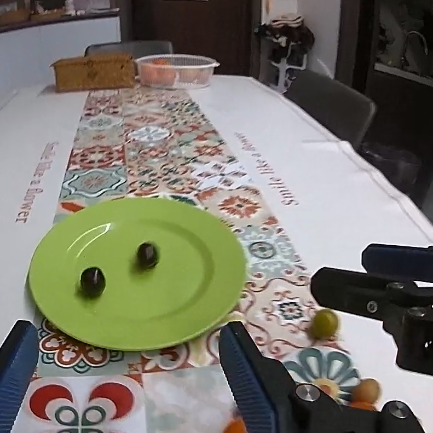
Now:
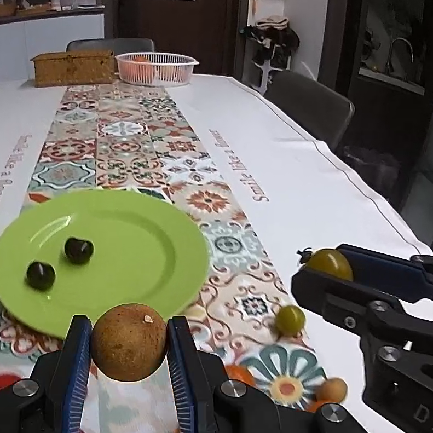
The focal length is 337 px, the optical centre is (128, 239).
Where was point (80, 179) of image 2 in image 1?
[111, 187]
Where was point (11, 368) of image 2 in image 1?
[56, 379]
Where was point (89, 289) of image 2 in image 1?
[130, 299]
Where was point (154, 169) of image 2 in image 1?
[184, 175]
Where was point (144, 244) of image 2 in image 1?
[181, 252]
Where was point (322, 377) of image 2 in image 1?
[356, 379]
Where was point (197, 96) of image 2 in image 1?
[219, 98]
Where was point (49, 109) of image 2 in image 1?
[73, 115]
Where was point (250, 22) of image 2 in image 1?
[265, 20]
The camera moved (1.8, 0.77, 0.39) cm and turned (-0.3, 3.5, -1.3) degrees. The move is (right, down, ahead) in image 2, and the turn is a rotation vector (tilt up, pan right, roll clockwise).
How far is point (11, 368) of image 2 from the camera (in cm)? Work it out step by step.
In image 1: (56, 379)
Lens distortion: too large to triangulate
Depth ~ 25.0 cm
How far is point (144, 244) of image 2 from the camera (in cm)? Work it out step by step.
In image 1: (181, 252)
Lens distortion: small
Corrected for the turn = (181, 252) rotated by (0.3, -3.5, 1.3) degrees = (160, 251)
Parallax in x = 160 - 144 = 16 px
Pixels from centre = 160 - 128 = 32 px
Depth = (focal length * move right - pixels from centre * move ahead) / parallax = (337 * 1.8 - 32 * 0.39) / 16 = (606.6 - 12.48) / 16 = 594.12 / 16 = 37.1 cm
